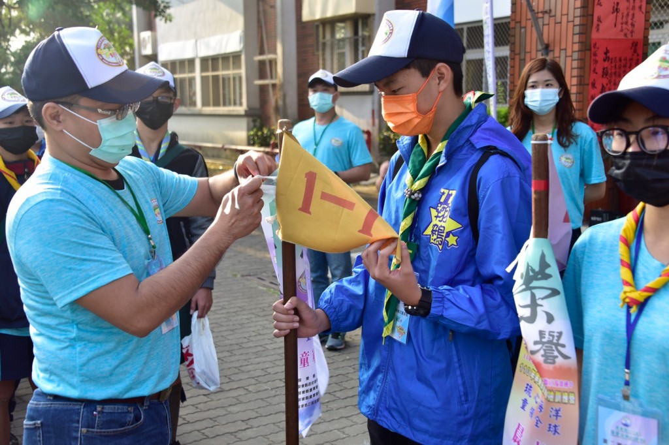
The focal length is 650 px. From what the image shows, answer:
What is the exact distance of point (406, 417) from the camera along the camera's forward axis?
2.30 m

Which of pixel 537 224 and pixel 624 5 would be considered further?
pixel 624 5

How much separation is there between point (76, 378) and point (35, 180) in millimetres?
686

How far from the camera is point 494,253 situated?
2.09 metres

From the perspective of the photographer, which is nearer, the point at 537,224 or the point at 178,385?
the point at 537,224

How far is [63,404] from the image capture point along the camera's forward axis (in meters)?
2.21

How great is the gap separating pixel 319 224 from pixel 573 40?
7.69m

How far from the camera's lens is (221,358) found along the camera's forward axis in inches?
230

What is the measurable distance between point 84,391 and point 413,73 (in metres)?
1.58

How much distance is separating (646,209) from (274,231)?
4.26 ft

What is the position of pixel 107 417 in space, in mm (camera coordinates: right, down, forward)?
(-780, 670, 2221)

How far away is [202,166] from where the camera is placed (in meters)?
4.38

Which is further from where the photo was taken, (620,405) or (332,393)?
(332,393)

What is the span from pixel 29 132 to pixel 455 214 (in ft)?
11.3

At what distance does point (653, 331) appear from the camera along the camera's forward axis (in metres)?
1.68

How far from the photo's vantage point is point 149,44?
26.3 meters

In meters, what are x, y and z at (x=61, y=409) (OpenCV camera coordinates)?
(-0.93, 0.64, 2.21)

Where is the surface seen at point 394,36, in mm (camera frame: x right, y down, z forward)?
(208, -648, 2254)

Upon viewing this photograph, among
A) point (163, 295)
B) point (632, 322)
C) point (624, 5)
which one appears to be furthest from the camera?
point (624, 5)

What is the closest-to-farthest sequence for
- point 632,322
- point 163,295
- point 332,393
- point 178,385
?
point 632,322
point 163,295
point 178,385
point 332,393

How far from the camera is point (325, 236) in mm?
2264

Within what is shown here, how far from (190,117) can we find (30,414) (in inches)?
906

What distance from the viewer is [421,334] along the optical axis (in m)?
2.29
